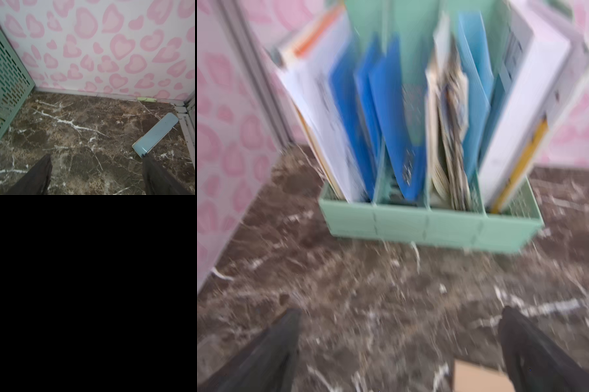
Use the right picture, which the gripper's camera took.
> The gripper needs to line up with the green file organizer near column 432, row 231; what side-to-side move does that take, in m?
From here, 0.05m to the right.
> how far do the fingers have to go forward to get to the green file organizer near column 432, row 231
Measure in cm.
About 22cm along the axis.
